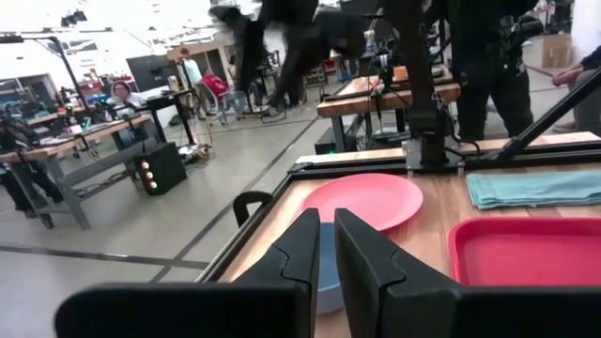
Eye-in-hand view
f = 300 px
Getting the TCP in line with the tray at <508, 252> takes 28.9 cm right and 20.4 cm down.
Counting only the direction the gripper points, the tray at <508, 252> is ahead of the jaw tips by 27.6 cm.
